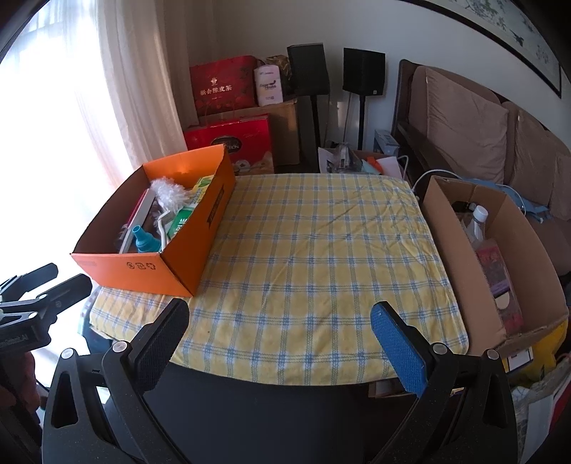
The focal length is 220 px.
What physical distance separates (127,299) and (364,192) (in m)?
0.480

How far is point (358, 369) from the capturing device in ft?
0.640

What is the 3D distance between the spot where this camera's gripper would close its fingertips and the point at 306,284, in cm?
16.2

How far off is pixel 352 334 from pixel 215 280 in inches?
7.84

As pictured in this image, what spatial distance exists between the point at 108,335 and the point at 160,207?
0.253m

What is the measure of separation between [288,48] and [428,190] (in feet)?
2.328

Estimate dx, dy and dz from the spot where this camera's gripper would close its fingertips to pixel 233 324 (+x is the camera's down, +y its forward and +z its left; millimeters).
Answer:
(71, 122, 58)

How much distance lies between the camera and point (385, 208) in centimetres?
37.7

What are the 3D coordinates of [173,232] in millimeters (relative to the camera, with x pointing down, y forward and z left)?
(-7, 316, 166)

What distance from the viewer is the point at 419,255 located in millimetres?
291

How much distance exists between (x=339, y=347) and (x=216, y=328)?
0.150m

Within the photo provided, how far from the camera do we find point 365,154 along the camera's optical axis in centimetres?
81.4

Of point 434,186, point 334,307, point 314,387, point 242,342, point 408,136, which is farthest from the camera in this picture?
point 408,136

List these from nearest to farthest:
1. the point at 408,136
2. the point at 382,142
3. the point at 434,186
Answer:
the point at 434,186 < the point at 408,136 < the point at 382,142

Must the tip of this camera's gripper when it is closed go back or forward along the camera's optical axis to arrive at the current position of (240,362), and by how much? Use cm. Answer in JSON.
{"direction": "forward", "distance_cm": 8.7}

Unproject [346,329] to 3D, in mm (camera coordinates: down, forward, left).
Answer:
(109, 232, -78)

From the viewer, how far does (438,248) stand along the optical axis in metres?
0.313

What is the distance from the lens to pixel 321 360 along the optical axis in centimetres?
20.8

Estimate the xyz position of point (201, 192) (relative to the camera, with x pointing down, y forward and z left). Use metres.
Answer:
(-0.083, 0.381, 0.145)

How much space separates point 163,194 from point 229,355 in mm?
298

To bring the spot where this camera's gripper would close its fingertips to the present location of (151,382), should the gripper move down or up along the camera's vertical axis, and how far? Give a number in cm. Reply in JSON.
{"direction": "down", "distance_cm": 1.7}

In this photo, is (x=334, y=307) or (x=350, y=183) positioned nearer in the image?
(x=334, y=307)

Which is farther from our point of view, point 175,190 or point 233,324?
point 175,190

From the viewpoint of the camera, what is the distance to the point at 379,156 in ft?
2.679

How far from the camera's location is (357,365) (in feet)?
0.649

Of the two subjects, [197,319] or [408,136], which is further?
[408,136]

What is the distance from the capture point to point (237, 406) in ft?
0.642
